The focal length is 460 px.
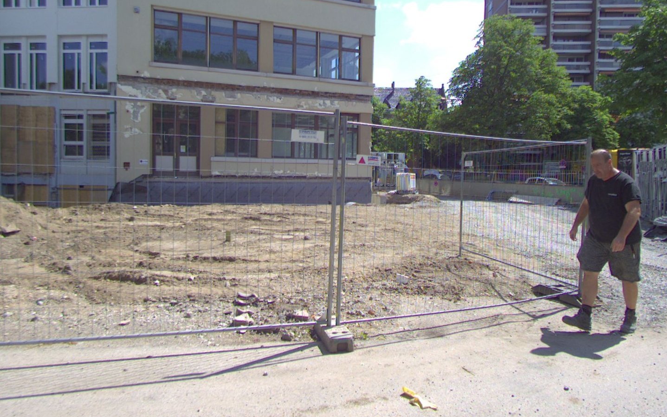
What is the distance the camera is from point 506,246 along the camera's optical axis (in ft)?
34.2

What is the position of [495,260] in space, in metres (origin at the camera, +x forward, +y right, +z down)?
(8.45, 2.91, 0.89)

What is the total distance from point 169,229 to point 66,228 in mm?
2424

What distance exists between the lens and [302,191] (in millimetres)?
24413

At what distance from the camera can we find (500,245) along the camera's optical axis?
10.4 metres

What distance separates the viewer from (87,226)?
11132 millimetres

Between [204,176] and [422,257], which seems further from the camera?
[204,176]

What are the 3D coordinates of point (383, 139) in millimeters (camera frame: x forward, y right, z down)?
(43300, 4676, -6250)

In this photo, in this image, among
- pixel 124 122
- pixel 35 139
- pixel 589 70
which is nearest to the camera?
pixel 124 122

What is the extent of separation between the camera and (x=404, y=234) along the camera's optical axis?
11.5m

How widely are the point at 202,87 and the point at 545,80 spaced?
25971mm

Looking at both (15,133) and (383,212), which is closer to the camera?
(383,212)

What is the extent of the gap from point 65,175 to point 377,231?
22.5 meters

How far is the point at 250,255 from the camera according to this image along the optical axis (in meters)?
7.84

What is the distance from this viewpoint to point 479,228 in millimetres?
13569

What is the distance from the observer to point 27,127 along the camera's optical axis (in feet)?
87.5

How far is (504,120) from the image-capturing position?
105ft

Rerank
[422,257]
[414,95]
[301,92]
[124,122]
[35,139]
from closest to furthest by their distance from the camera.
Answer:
[422,257] → [124,122] → [301,92] → [35,139] → [414,95]

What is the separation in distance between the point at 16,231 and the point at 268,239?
203 inches

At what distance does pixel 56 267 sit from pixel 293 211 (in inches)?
353

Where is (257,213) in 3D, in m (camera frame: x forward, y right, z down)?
(14.73, -2.43, 0.15)

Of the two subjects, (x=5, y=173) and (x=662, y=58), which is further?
(x=5, y=173)

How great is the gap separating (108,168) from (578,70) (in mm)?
63192
